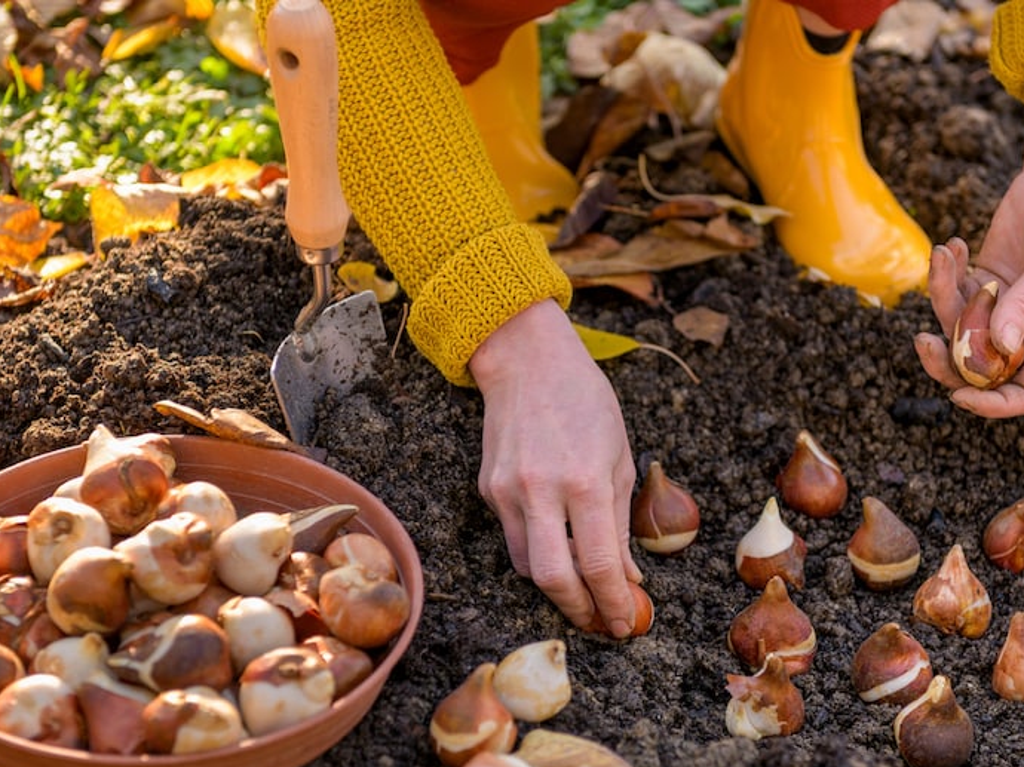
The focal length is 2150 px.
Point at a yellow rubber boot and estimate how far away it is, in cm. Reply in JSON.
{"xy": [520, 128], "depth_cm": 144.6}
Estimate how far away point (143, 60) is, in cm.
157.9
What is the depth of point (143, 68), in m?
1.559
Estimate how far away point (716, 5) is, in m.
1.712
